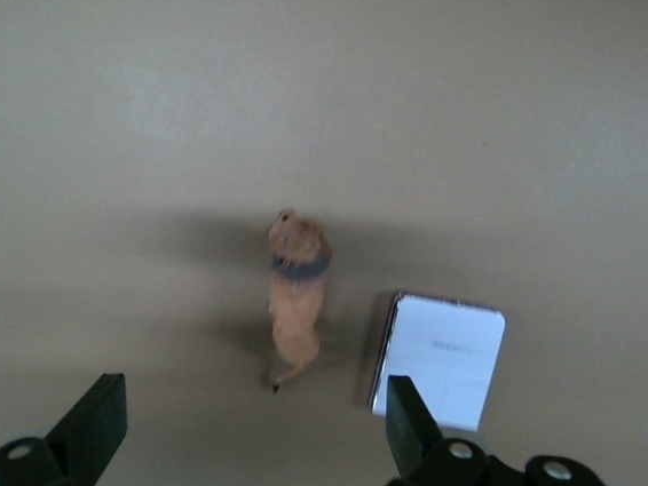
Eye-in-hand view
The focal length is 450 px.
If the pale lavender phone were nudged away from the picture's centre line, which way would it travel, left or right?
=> Right.
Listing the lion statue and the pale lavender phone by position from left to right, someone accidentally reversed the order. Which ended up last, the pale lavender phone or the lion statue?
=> The lion statue.
